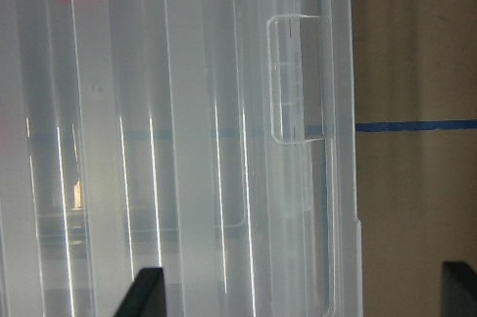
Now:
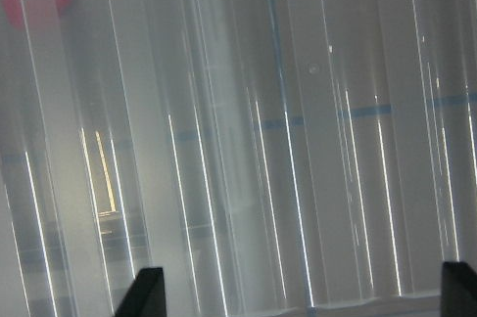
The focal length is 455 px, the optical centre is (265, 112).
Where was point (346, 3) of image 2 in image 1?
[400, 13]
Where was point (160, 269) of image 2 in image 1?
on the gripper
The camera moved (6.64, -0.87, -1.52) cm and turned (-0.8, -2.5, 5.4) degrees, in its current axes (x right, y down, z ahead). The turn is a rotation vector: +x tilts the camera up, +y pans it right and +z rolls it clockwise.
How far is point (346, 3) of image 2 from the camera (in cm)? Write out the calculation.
Match in image 1: (400, 13)
Lens distortion: small
With the camera's turn undone = (400, 13) rotated by (0.8, 2.5, -5.4) degrees = (412, -9)
Disparity in x = 412 - 346 = 66 px
Pixels from centre = 412 - 265 = 147 px
Depth = (focal length * move right - pixels from centre * move ahead) / disparity = (455 * 6.64 - 147 * (-1.52)) / 66 = (3021.2 - (-223.44)) / 66 = 3244.64 / 66 = 49.2 cm
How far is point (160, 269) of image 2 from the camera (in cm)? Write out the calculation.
Match in image 1: it moves with the camera, so can't triangulate
Depth by eye ~ 14.5 cm
